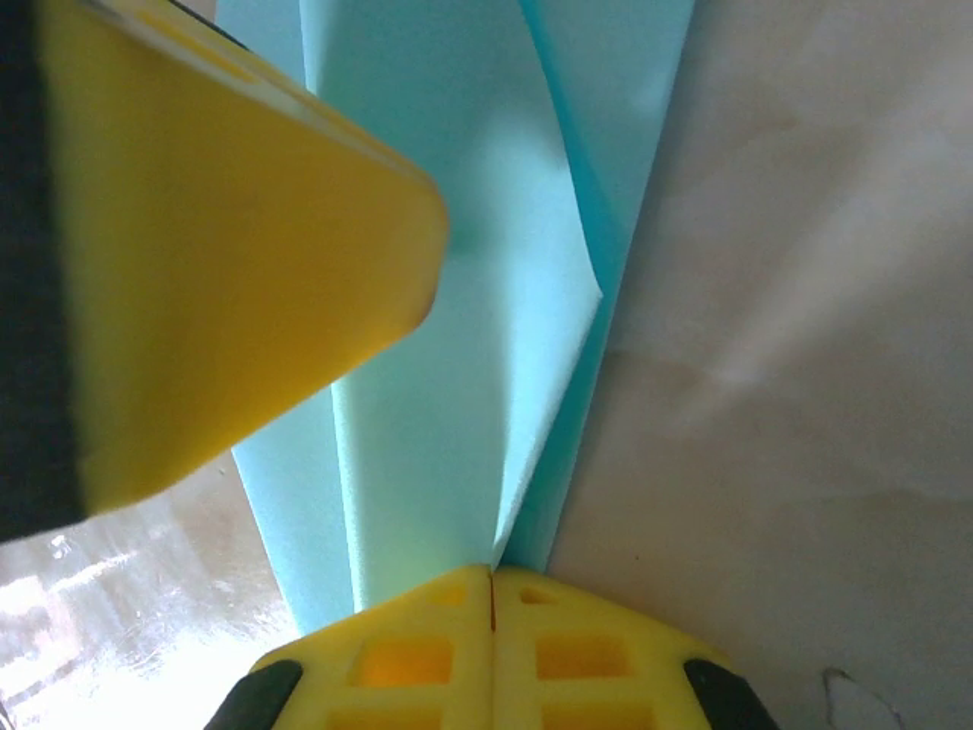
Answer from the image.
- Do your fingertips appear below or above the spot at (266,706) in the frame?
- In the frame, the fingertips are above the spot at (266,706).
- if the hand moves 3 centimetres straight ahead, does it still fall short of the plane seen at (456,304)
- no
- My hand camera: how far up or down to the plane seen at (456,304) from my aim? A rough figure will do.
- Jog 4 centimetres up.
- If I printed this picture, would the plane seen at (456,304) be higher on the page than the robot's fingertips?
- Yes.
